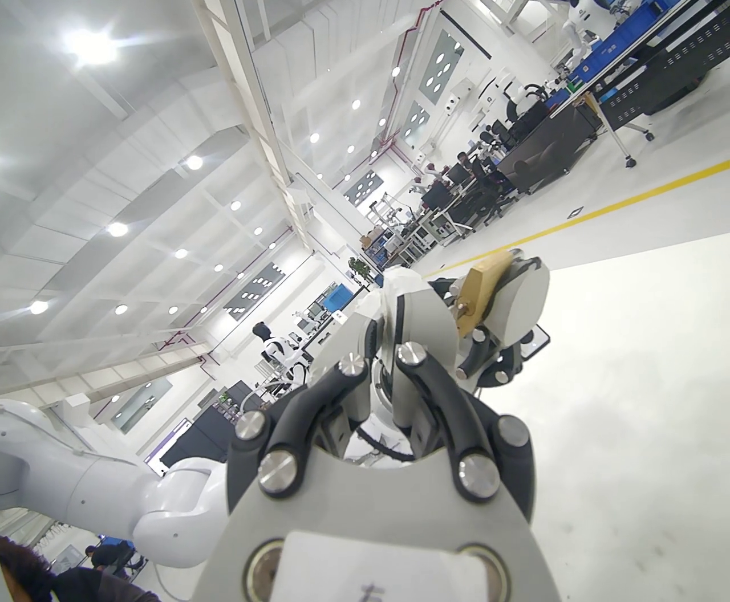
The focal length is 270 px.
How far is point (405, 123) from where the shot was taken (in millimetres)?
6477

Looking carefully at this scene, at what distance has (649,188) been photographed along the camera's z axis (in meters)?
1.705

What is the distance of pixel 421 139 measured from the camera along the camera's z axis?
6.361 meters

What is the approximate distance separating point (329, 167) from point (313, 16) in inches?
136.03

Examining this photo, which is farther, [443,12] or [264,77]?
[443,12]

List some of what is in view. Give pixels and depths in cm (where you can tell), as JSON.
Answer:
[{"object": "small silver stub", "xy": [459, 310]}, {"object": "lock", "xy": [478, 290], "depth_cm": 15.3}]

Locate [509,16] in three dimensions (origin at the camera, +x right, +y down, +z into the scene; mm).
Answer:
(2444, -4623, 4352)

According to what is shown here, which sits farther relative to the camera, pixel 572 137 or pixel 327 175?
pixel 327 175

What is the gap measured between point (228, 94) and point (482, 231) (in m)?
4.235

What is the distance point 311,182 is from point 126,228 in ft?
10.637

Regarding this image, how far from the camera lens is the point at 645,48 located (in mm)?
1581

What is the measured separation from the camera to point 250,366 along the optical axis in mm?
6156

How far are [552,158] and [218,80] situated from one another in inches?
165.13

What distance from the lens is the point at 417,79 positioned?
19.076ft

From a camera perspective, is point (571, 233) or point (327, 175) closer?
point (571, 233)

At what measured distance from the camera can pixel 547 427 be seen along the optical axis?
0.324 metres

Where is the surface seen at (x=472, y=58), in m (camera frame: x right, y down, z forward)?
(2.001, -4.315, 5.007)

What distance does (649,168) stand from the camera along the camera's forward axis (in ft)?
6.135
